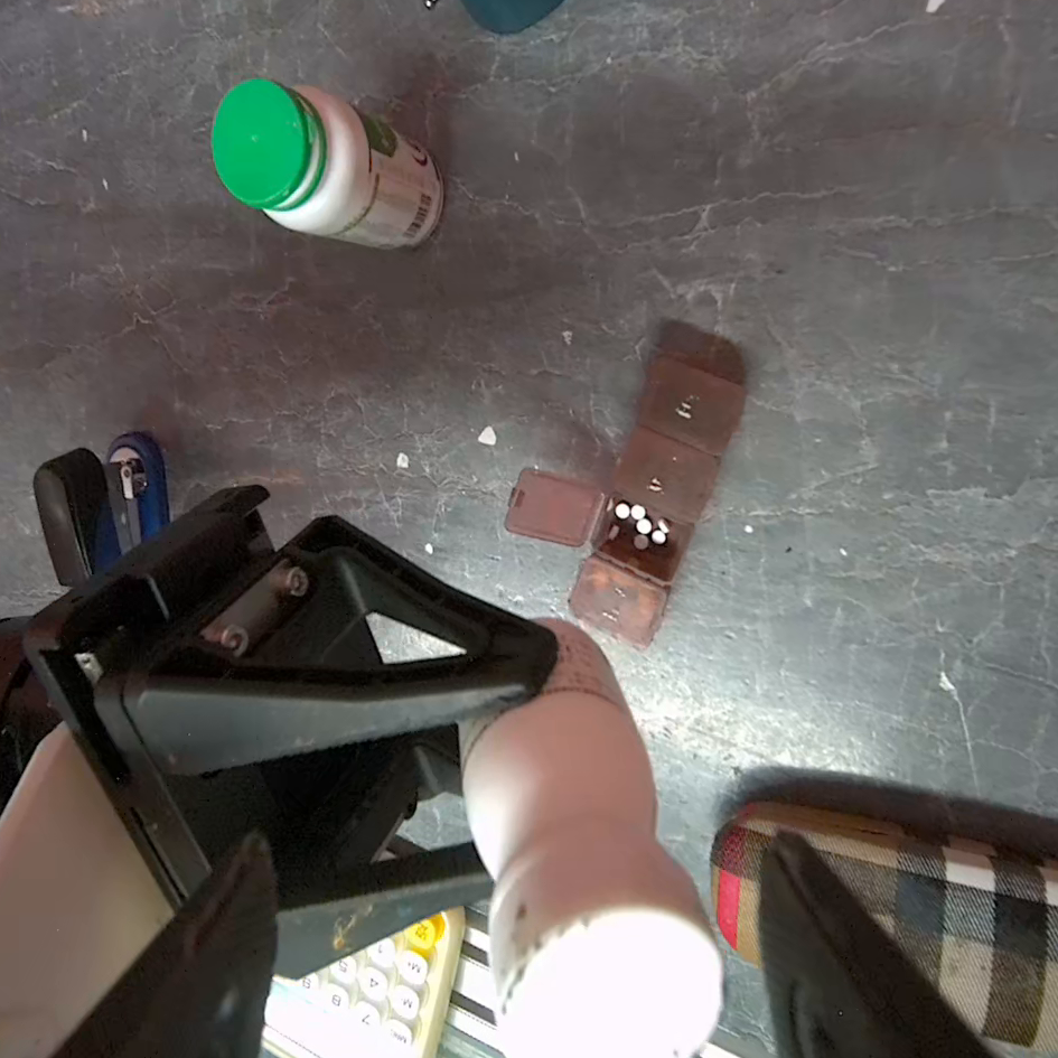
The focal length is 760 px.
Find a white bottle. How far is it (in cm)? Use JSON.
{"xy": [308, 160], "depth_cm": 26.6}
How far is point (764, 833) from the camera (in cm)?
31.4
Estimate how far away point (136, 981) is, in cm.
7.3
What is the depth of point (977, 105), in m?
0.28
